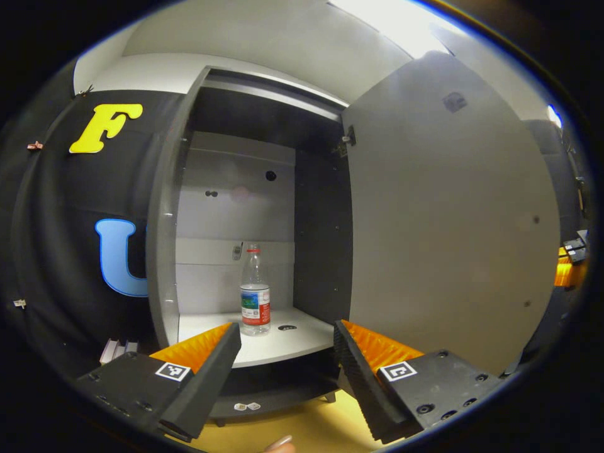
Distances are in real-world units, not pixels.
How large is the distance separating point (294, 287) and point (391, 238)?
15.51 inches

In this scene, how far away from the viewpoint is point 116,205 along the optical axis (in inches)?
18.90

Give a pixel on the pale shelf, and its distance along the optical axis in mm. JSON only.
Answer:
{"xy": [288, 343], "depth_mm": 349}

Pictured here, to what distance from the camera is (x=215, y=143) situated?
53.5 cm

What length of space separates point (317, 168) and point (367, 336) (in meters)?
0.507

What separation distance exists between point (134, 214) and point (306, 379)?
0.819 metres

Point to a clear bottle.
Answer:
(255, 292)

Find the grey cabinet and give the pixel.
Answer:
(162, 239)

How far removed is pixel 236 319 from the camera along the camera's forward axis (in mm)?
467

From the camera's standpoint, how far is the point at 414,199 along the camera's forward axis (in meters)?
0.287

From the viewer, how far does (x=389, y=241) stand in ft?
1.077

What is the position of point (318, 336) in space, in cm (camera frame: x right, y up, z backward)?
(4.1, -27.7, -38.7)

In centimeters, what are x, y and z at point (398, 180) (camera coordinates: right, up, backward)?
(16.9, 9.1, -31.3)

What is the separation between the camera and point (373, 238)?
36.3 cm

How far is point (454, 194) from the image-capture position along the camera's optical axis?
0.736 ft

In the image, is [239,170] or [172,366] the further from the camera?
[239,170]

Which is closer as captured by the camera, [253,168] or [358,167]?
[358,167]

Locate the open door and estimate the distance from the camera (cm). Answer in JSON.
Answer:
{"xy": [452, 220], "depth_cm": 22.8}

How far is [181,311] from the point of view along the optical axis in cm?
45.4

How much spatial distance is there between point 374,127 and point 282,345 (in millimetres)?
539

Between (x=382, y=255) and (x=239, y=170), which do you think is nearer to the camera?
(x=382, y=255)
